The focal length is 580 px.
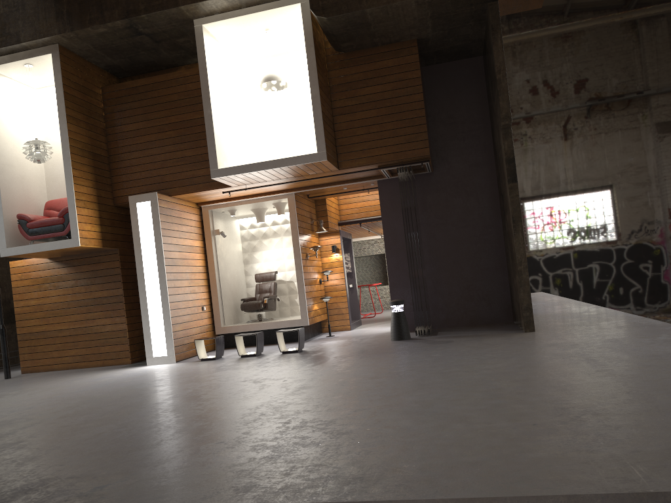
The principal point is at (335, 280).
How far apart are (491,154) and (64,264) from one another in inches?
335

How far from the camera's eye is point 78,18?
9.63 m

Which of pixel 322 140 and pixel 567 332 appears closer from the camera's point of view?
pixel 567 332

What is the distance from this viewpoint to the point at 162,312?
10.4 metres

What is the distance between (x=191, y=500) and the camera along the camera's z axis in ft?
10.1

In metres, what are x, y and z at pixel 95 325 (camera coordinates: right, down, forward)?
(-4.67, 0.88, 11.28)

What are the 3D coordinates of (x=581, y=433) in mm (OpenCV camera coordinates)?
(1482, 920, 3495)

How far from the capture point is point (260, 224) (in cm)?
1358

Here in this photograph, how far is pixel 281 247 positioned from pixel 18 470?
9.67 m

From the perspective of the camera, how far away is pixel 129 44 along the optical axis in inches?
408

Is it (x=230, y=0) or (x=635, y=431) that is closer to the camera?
(x=635, y=431)

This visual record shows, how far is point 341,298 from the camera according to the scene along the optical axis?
13.3 metres

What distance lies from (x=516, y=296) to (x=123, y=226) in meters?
7.48

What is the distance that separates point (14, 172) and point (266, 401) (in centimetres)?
791

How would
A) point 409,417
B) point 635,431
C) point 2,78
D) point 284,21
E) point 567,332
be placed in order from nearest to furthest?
point 635,431, point 409,417, point 567,332, point 284,21, point 2,78

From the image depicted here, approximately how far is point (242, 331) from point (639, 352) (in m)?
7.80

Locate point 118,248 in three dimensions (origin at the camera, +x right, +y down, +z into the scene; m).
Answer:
(-4.15, -0.61, 11.10)

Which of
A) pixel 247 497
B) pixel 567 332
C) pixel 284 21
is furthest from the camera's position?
pixel 284 21

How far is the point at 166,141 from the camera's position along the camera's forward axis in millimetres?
10865

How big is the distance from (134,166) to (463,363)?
24.7 feet

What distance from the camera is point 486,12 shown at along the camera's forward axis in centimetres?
917

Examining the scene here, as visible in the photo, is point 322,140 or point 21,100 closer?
point 322,140

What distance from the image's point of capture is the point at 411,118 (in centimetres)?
990
